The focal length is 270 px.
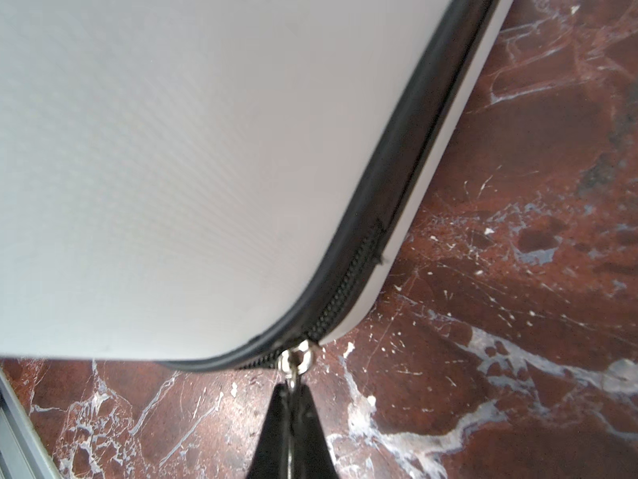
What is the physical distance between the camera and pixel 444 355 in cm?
16.5

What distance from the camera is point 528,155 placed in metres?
0.185

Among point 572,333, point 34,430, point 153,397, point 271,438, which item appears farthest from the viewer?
point 34,430

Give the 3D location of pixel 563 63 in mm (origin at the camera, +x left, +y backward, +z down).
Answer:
(-157, -197, -107)

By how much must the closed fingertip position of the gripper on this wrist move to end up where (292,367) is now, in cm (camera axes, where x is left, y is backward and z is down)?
(-0.3, -0.2, -0.9)

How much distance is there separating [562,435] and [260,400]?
0.537 feet

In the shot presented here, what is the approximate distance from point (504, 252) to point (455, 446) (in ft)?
0.340

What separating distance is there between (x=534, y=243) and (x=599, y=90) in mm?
99

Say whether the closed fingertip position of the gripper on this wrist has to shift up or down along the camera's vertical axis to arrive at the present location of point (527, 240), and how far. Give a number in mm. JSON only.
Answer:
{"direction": "up", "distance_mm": 50}

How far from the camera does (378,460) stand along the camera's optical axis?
158mm

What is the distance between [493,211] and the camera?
0.181 meters

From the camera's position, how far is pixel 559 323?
0.509 ft

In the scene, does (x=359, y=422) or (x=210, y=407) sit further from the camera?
(x=210, y=407)

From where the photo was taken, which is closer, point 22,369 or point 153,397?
point 153,397

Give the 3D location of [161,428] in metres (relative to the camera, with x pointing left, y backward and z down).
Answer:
(0.128, -0.203, 0.143)

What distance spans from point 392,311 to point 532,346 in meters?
0.070

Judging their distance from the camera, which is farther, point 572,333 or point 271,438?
point 572,333

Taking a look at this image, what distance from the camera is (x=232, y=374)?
0.199 meters

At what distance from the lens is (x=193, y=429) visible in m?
0.195

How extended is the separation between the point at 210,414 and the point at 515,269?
222 mm

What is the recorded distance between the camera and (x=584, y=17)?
20.2cm

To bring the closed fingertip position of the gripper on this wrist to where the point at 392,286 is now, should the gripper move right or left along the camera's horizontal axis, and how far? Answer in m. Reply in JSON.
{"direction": "right", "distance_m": 0.060}

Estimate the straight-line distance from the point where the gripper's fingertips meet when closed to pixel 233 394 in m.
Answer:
0.127

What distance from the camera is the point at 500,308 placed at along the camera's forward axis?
164 mm

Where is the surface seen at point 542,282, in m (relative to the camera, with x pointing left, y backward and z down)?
(-0.120, -0.163, 0.022)

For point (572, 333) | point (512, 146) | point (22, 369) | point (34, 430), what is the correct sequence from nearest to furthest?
point (572, 333), point (512, 146), point (34, 430), point (22, 369)

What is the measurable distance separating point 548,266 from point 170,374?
10.75 inches
